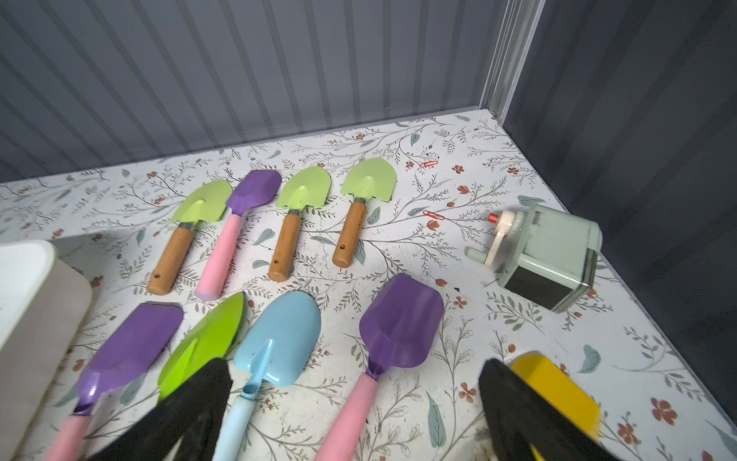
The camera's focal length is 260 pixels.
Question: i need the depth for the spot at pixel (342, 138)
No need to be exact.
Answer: ~46 cm.

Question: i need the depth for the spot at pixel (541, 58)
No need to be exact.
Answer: ~38 cm.

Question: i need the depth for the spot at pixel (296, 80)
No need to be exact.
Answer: ~43 cm.

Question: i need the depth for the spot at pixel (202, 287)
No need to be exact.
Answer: ~28 cm.

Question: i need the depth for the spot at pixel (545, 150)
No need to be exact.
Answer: ~39 cm.

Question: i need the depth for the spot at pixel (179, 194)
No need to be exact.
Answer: ~41 cm.

